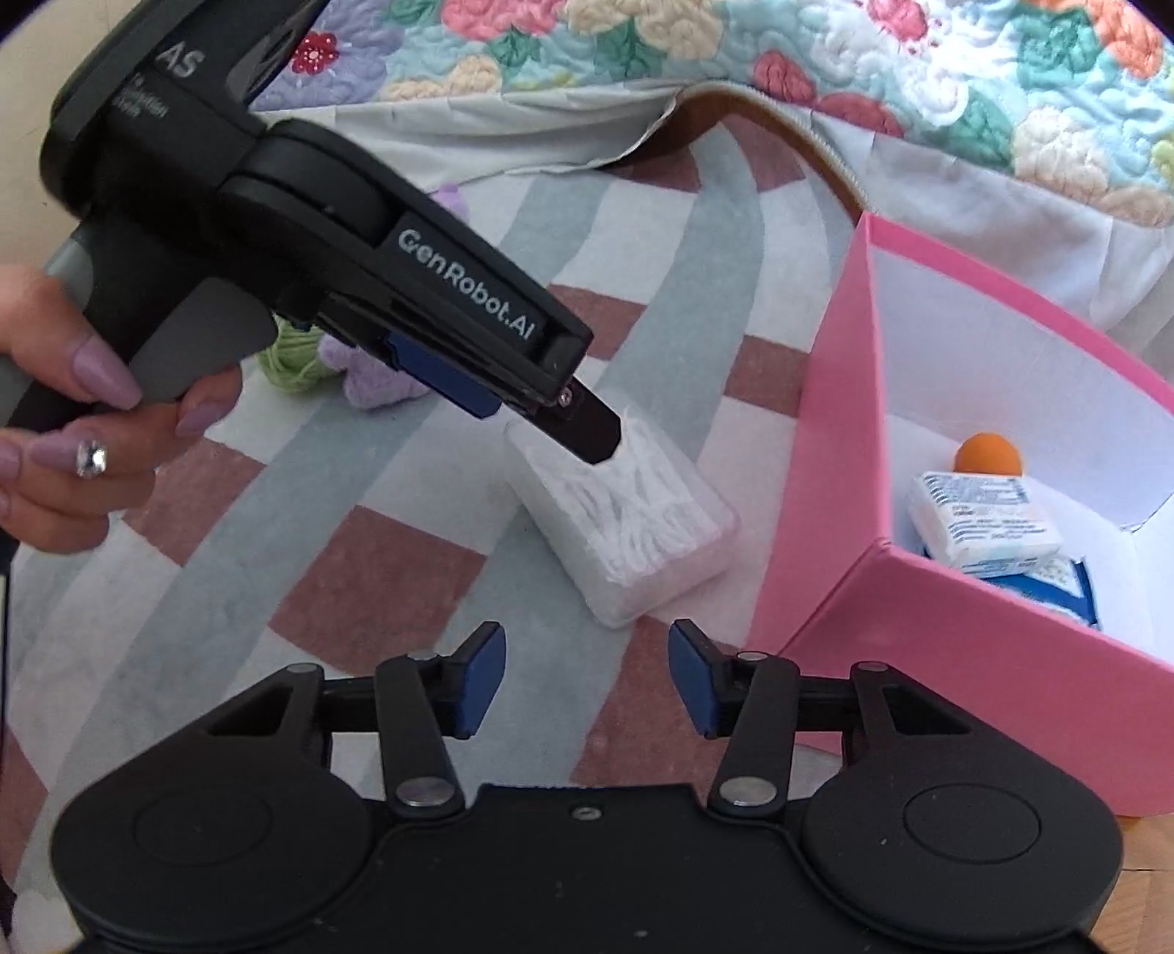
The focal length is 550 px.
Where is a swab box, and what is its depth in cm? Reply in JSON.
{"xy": [630, 529], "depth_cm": 19.5}
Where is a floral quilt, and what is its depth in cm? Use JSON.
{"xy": [734, 52], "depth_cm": 24.6}
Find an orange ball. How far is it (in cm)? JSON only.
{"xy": [984, 456], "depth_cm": 21.6}
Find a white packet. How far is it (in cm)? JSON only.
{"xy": [984, 521], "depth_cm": 17.5}
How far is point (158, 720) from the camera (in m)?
0.157
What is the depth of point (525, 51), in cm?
31.5
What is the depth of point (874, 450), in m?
0.104
